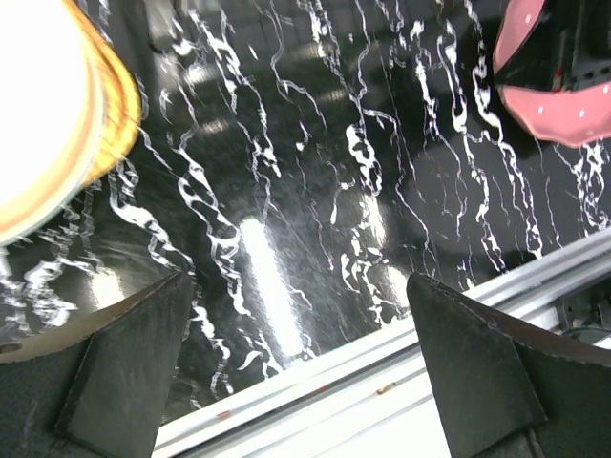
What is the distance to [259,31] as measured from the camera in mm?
343

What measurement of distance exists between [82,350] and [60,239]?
0.261 metres

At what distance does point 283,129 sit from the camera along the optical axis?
0.347m

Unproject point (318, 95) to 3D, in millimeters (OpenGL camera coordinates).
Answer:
(11, 132, -359)

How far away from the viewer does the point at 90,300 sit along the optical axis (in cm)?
29.5

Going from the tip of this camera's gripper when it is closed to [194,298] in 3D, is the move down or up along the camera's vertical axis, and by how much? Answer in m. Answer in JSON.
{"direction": "down", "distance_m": 0.037}

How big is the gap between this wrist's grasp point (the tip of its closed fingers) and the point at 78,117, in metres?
0.179

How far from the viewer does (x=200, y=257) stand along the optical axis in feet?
1.056

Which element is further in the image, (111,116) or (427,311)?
(111,116)

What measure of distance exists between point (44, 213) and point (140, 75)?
147mm

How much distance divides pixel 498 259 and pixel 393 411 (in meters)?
0.205

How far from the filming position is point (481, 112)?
418 millimetres

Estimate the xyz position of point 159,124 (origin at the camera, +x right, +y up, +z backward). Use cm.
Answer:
(-12.5, 9.2, -31.5)

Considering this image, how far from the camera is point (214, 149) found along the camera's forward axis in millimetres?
328

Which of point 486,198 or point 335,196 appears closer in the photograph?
point 335,196

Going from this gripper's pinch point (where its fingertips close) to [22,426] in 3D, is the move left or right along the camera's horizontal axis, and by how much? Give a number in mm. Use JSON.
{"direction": "left", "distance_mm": 46}

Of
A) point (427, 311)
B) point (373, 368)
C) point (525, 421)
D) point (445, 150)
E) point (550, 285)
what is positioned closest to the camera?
point (525, 421)

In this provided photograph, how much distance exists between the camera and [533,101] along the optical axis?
1.396 ft

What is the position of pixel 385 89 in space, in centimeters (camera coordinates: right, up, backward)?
(8.1, 14.8, -38.2)

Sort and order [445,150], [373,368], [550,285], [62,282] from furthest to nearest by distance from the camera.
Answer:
[550,285]
[445,150]
[373,368]
[62,282]

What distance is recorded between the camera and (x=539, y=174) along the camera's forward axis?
442 mm

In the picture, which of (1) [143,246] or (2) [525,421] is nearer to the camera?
(2) [525,421]

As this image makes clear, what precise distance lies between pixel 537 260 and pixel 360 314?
237 millimetres

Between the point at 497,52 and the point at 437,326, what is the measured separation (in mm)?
408

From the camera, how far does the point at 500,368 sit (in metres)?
0.081

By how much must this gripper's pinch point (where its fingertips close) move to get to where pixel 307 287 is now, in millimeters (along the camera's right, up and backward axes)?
(3, -33, -201)

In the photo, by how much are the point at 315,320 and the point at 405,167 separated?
0.180 meters
